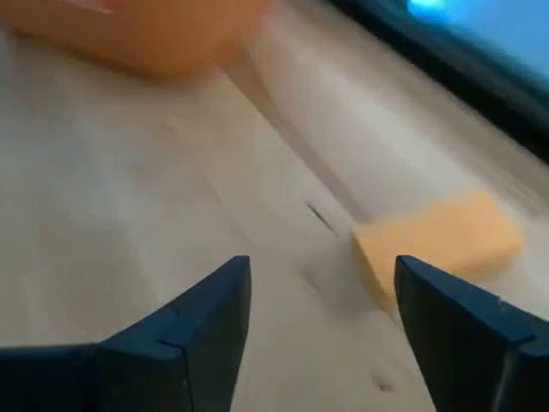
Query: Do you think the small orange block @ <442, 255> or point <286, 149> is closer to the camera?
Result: The small orange block @ <442, 255>
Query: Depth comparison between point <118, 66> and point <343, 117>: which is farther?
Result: Point <118, 66>
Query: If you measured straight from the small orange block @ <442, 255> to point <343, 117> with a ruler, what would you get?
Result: 10.0 cm
